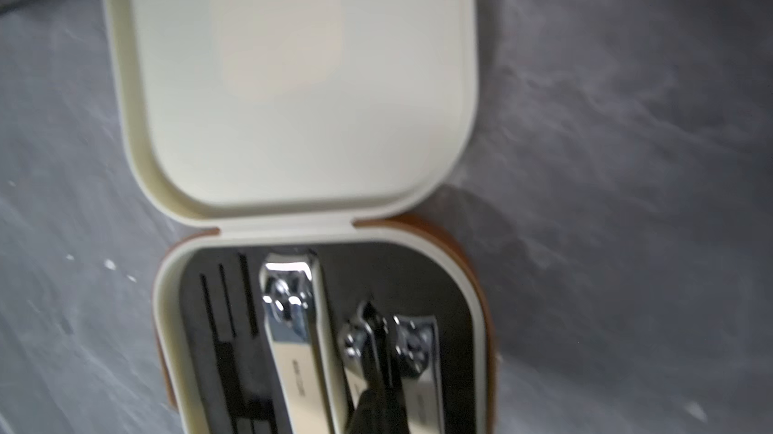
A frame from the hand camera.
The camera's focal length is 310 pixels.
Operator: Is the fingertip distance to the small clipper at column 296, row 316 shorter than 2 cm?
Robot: nope
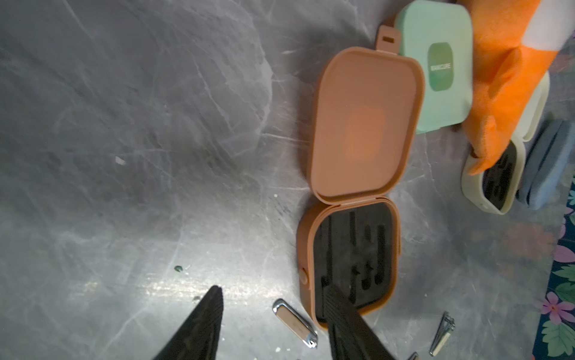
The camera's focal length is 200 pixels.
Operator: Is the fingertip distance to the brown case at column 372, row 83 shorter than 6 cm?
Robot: nope
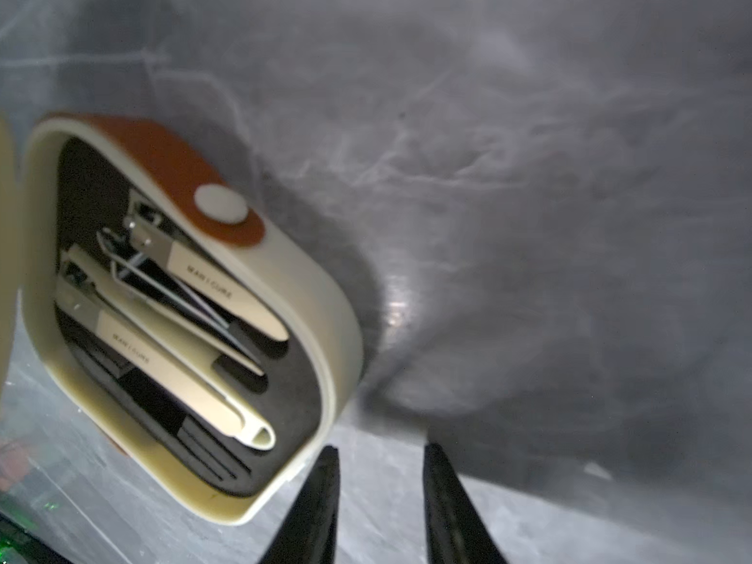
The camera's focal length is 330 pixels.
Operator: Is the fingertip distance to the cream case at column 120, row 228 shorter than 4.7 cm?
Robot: nope
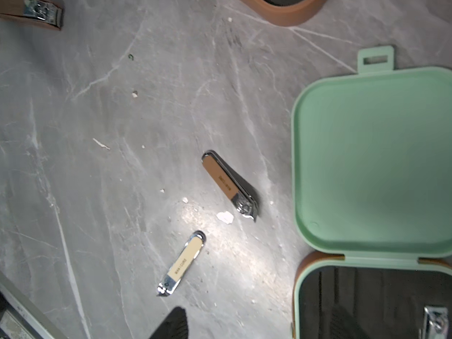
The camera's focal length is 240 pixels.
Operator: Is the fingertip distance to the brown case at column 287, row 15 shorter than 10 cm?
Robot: nope
